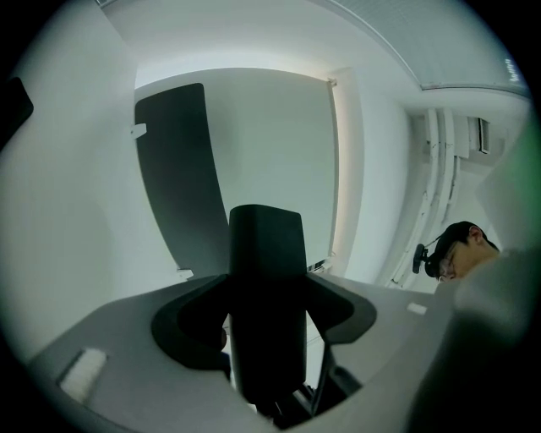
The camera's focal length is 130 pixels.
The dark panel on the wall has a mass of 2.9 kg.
How far from the camera would you say the dark panel at (x=173, y=168) is? 325 mm
The spot at pixel (x=196, y=215) vs the spot at pixel (x=197, y=135): is the first one nearer the camera? (Y/N) N
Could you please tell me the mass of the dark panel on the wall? The dark panel on the wall has a mass of 2.9 kg.
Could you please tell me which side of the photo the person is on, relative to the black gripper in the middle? The person is to the right of the black gripper.
Is the spot at pixel (x=211, y=123) more remote from the camera than the spot at pixel (x=195, y=165)? (Y/N) Y
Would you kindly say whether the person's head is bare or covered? The person's head appears to be covered by something dark, with a device attached at the front.
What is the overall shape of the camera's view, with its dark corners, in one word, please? Round
need distance the spot at pixel (x=281, y=200) to the dark panel at (x=173, y=168) 508 mm
